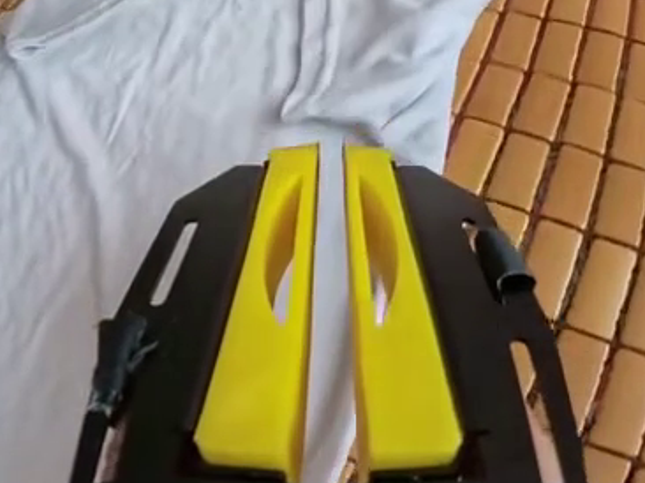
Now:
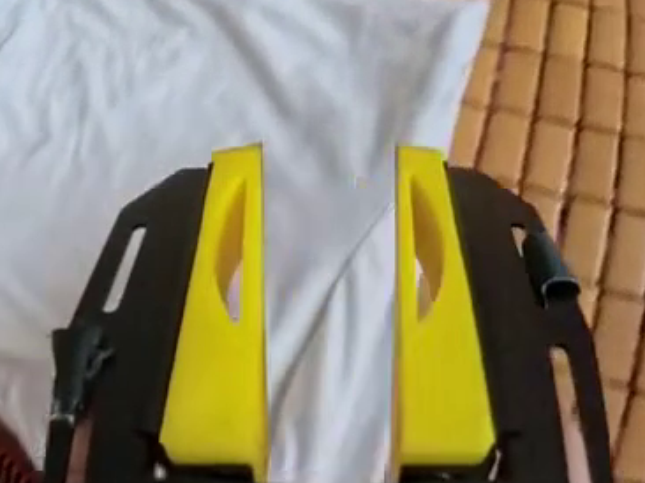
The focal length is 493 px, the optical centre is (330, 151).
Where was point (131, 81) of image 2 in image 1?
[54, 232]
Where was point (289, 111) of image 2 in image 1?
hidden
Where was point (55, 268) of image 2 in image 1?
out of view
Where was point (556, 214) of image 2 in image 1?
out of view
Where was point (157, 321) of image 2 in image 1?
on the gripper
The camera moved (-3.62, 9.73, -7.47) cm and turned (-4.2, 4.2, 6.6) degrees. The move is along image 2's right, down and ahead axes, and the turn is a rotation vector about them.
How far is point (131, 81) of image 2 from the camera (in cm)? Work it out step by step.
Same point in image 1: (54, 232)
Lens distortion: too large to triangulate
Estimated depth ≈ 32.9 cm
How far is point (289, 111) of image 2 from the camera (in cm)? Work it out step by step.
Same point in image 1: hidden, so can't triangulate
Estimated depth ≈ 28.5 cm
